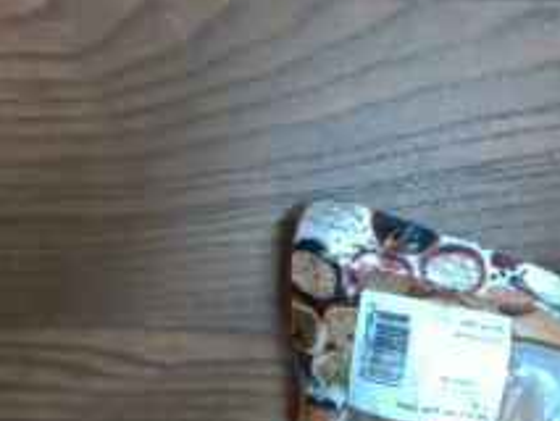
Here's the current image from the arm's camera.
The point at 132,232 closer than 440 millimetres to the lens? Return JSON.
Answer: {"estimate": true}
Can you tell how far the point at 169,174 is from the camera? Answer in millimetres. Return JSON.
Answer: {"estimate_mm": 310}
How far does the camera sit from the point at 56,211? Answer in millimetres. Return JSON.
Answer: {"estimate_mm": 308}
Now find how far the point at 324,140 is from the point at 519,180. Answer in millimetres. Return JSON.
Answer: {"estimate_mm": 74}
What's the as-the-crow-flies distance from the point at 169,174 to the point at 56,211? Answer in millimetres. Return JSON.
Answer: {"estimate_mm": 42}
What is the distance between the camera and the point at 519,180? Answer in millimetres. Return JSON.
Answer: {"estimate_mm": 316}
